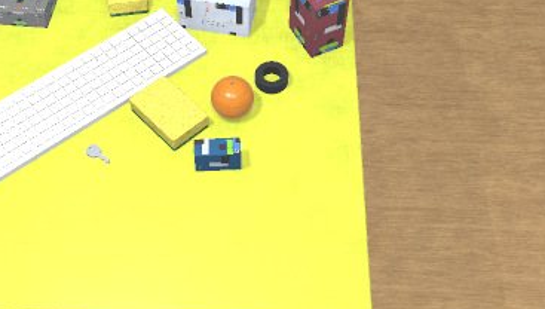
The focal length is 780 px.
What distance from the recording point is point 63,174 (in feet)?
3.862

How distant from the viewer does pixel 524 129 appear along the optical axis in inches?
94.27

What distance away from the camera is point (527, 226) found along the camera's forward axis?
2.212 meters

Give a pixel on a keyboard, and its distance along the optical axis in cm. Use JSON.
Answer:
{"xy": [70, 98], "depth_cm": 124.1}

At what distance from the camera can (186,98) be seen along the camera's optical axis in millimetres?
1225

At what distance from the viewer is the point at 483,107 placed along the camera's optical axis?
2438 mm

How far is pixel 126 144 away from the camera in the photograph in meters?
1.211

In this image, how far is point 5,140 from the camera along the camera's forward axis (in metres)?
1.188

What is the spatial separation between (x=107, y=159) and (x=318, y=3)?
1.350ft

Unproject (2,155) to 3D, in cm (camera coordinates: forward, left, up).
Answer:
(117.3, 41.4, -0.2)

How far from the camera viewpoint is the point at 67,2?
138.1 cm

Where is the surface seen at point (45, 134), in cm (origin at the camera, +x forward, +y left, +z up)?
(119.7, 35.4, 3.1)
